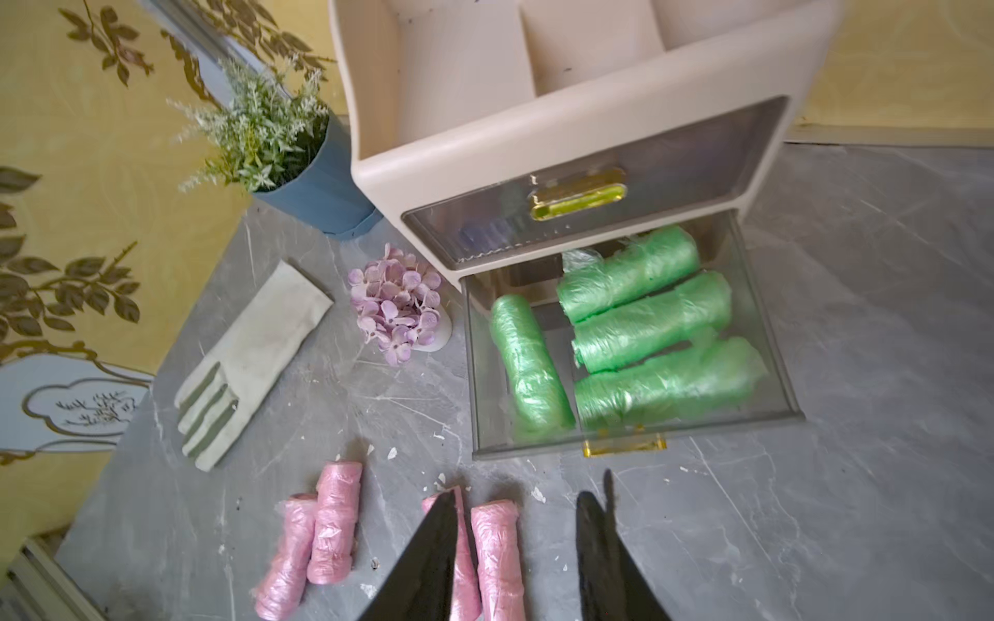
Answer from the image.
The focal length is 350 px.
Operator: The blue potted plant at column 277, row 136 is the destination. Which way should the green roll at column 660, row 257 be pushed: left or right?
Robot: Left
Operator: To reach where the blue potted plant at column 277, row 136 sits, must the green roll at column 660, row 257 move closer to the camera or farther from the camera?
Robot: Farther
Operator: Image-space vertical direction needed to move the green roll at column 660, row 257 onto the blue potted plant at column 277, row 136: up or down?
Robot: Up
